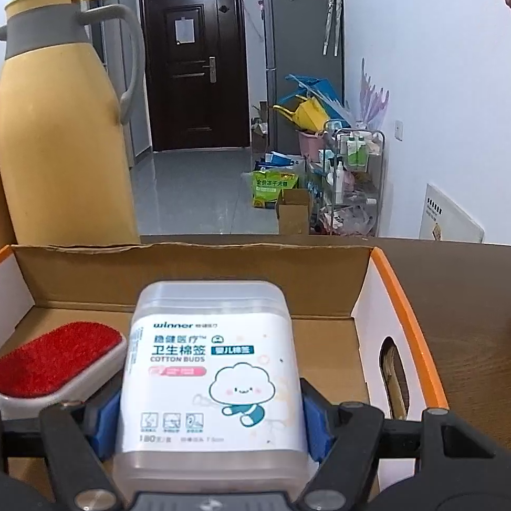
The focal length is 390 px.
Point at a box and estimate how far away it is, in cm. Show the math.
Position in the image: (294, 207)
Endpoints: (276, 211), (312, 211)
Span in pixels = 312 - 276 = 36 px
Real span ≈ 18.6 cm
Depth = focal length * real span / span in pixels = 390 * 18.6 / 36 = 201.5 cm
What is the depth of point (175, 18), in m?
3.506
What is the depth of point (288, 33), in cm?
226.6
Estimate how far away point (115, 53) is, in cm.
330.4
